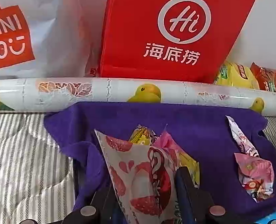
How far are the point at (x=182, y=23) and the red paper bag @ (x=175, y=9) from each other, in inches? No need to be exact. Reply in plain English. roughly 1 in
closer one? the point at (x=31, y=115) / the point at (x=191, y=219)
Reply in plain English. The point at (x=191, y=219) is closer to the camera.
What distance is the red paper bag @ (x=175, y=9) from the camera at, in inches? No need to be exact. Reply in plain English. Somewhere near 11 in.
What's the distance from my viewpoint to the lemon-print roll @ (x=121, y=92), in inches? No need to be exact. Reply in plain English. Roughly 12 in from the viewpoint.
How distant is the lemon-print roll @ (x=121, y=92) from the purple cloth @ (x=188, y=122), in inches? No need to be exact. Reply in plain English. My estimate is 5 in.
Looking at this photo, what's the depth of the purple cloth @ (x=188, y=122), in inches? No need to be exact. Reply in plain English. 13 in, roughly.
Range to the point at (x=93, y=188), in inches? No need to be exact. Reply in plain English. That's 8 in.
